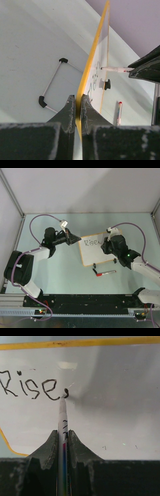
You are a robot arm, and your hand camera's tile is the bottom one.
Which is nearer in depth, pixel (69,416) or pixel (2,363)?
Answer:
pixel (2,363)
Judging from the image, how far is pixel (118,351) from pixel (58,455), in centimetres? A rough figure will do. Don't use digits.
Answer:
eleven centimetres
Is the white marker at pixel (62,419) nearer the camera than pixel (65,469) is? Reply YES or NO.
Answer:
NO
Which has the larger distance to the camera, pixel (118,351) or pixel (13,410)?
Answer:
pixel (13,410)
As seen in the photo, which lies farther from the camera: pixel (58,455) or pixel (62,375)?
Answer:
pixel (62,375)
